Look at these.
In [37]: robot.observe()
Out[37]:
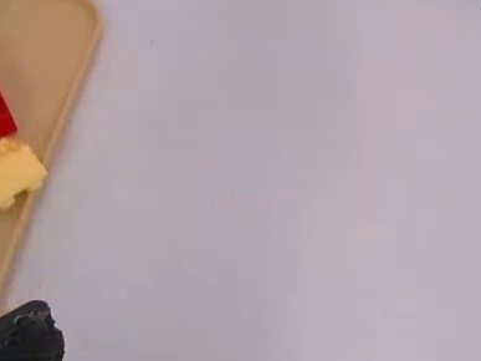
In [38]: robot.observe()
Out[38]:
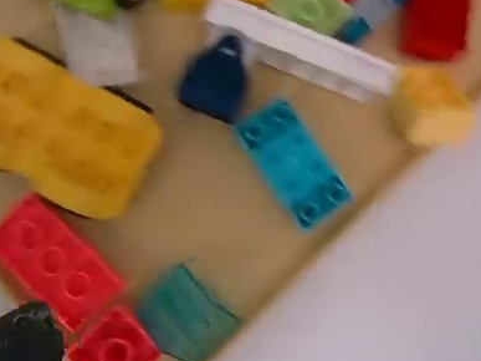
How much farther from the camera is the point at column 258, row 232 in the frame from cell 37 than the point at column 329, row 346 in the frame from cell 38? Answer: 4.2 centimetres
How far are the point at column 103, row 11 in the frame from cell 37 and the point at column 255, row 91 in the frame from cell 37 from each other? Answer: approximately 13.2 centimetres
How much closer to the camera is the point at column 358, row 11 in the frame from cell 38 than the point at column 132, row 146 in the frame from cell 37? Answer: 5.9 centimetres
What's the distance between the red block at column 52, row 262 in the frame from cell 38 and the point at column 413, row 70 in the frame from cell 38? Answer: approximately 21.1 centimetres
